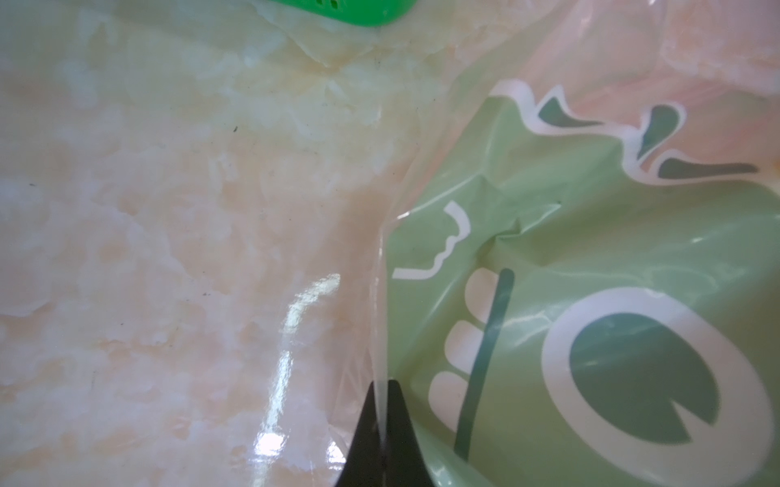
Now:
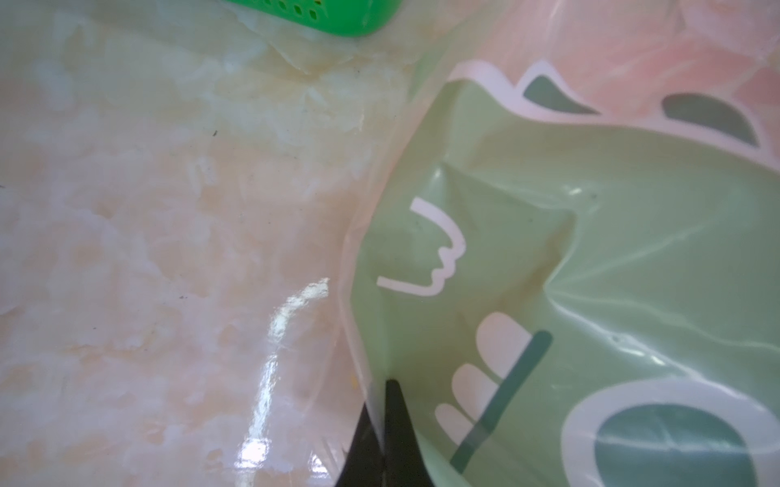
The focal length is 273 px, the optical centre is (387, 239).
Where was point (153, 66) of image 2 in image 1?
[174, 62]
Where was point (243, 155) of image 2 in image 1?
[263, 151]
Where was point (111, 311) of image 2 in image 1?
[137, 307]
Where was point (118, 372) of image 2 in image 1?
[144, 367]
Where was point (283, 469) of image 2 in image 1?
[305, 467]
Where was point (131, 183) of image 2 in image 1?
[154, 180]
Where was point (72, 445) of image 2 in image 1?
[102, 437]
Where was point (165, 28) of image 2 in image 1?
[185, 23]
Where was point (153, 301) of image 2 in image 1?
[177, 298]
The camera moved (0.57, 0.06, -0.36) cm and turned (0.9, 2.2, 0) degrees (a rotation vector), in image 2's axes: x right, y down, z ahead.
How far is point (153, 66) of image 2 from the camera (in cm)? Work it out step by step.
In image 1: (174, 62)
Lens distortion: small, but non-square pixels can throw off triangulation
Depth by eye: about 13.8 cm
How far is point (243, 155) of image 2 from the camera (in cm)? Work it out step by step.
In image 1: (263, 151)
Lens distortion: small
Without the rotation = (263, 151) rotated by (-0.9, -2.2, 0) degrees = (251, 154)
Parallax in x = 251 - 243 = 8 px, too small to triangulate
Depth by eye: about 13.9 cm
